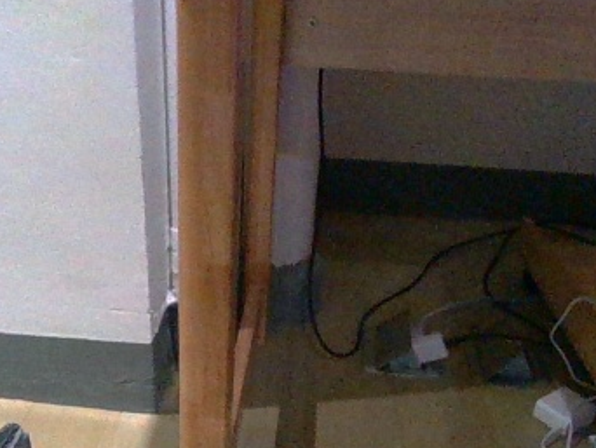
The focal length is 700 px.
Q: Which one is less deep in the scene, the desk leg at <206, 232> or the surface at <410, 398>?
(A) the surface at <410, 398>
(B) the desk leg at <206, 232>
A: B
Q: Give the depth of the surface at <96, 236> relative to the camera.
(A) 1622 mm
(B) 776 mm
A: B
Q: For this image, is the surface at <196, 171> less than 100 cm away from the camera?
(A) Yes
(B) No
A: A
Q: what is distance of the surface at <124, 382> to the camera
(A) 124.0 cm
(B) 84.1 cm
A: B
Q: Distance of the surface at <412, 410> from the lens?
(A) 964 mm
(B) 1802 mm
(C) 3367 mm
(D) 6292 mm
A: A
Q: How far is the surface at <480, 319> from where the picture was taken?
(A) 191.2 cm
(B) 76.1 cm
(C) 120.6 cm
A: C
